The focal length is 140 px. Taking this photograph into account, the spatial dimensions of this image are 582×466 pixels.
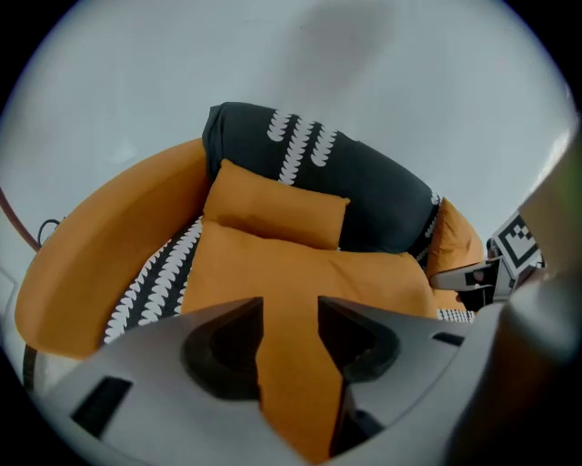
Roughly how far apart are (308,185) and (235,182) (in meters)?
0.180

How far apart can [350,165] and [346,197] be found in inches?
3.33

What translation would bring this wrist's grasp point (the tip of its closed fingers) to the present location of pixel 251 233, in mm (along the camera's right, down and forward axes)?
(-92, -51, 172)

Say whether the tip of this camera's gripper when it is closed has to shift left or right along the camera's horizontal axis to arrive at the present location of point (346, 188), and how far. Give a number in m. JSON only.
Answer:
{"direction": "right", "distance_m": 0.138}

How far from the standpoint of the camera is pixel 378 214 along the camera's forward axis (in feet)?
1.222

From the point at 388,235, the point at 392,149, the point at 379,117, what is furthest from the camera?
the point at 388,235

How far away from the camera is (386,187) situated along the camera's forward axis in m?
0.337

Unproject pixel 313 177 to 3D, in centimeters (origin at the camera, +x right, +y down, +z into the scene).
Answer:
(5.6, -14.2, 33.4)

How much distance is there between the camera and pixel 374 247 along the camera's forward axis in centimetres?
43.9

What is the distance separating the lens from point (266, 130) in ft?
0.948

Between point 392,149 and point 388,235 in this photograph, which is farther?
point 388,235

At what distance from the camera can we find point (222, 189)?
0.279 meters

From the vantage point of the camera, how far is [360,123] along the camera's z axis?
0.289 m

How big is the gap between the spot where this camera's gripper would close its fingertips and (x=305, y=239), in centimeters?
18.5

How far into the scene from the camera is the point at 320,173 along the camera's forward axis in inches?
12.95

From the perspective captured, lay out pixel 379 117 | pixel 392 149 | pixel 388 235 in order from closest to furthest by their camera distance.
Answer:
pixel 379 117 → pixel 392 149 → pixel 388 235

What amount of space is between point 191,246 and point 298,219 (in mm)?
241

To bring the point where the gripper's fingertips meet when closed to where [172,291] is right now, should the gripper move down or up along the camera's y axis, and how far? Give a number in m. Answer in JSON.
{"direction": "down", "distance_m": 0.049}

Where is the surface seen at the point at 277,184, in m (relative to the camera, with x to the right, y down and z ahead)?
(-0.031, -0.110, 0.302)

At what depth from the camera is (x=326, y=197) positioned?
1.022 ft

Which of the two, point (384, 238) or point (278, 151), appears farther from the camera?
point (384, 238)

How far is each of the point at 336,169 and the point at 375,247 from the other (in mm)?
301

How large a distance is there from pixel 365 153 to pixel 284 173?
22.2 centimetres

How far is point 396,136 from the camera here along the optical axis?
285 mm

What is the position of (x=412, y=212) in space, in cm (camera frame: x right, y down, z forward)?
(39.8, -6.6, 36.4)

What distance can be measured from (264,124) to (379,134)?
0.313 metres
